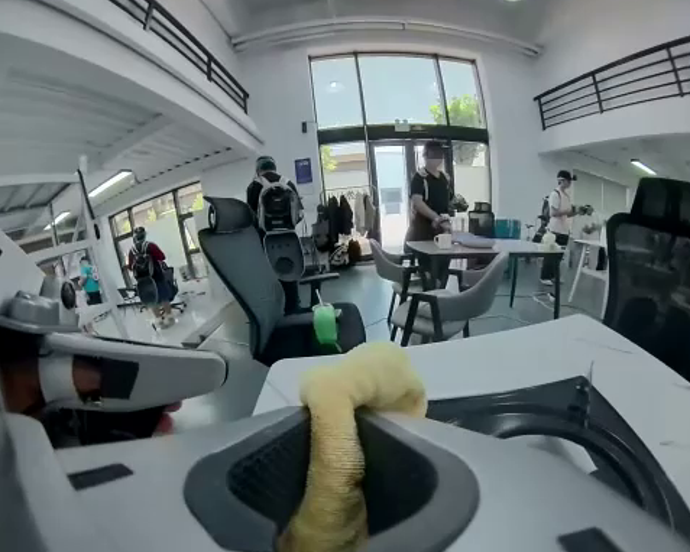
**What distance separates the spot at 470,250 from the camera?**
1.31 m

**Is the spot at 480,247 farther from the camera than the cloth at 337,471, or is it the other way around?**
the spot at 480,247

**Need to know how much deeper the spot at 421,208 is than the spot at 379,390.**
1.89 m

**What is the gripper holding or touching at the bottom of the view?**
It is touching a soft, bunched-up piece of fabric.

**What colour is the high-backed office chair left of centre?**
Black or dark grey

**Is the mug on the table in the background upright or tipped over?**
The mug is standing upright.

